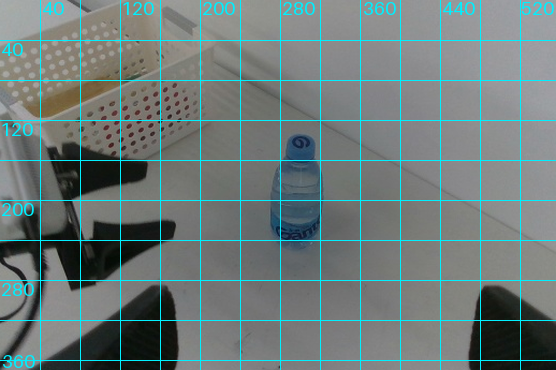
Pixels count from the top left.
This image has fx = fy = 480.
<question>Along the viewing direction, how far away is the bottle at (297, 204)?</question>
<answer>560 millimeters</answer>
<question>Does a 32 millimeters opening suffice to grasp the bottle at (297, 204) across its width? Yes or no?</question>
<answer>no</answer>
